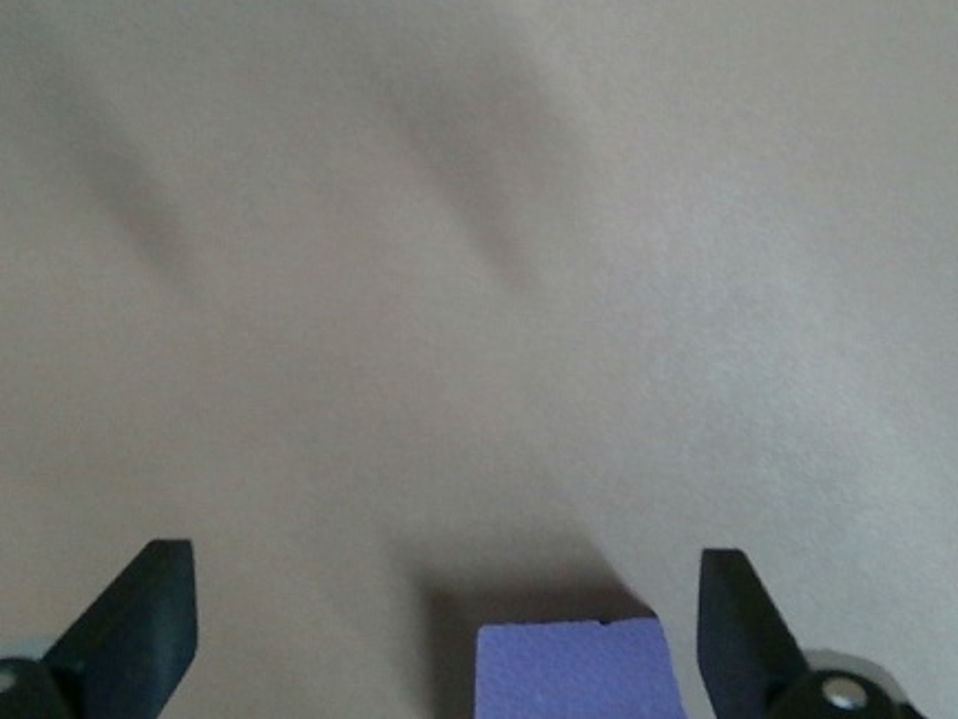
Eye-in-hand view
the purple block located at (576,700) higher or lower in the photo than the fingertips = lower
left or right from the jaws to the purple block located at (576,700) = right
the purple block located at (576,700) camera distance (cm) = 24
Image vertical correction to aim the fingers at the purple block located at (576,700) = down
